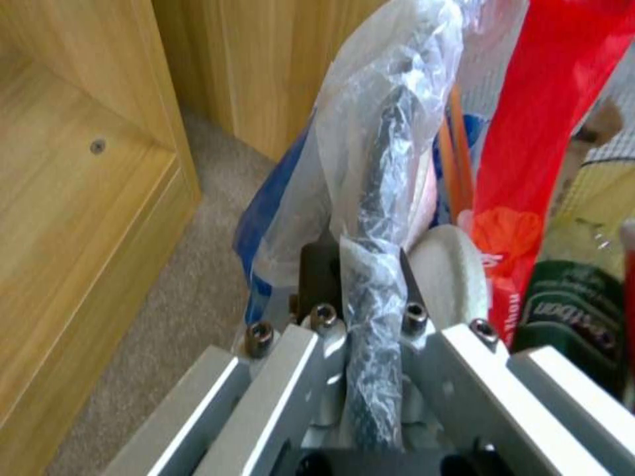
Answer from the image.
Q: depth from camera for point (135, 172)
Answer in a sentence.
A: Point (135, 172) is at a depth of 12.7 inches.
Q: How far into the scene is point (86, 385), counting from the camera? Answer in a sentence.
A: Seen from the camera, point (86, 385) lies at a depth of 12.7 inches.
Q: Need depth of point (227, 318) from the camera. Answer in a sentence.
A: The depth of point (227, 318) is 15.1 inches.
Q: Compute the depth difference, point (28, 60) minus point (29, 238). Answer in a sentence.
A: The camera's distance to point (28, 60) is greater than its distance to point (29, 238) by 2.6 inches.
Q: Determine whether point (137, 182) is positioned at a distance of less than 5 inches from the camera.
A: No.
Q: If I'm looking through this camera, how far away is point (286, 92)? Answer in a sentence.
A: The range from the camera to point (286, 92) is 14.4 inches.
Q: If you measured straight from point (86, 385) to point (227, 318) with a ruler, what would you get? Answer in a sentence.
A: The direct distance between point (86, 385) and point (227, 318) works out to 5.7 inches.
Q: How far would I have to move to get from point (135, 172) to point (28, 60) in a straight line? Answer in a sentence.
A: Taking depth into account, point (135, 172) and point (28, 60) are 6.6 inches apart.
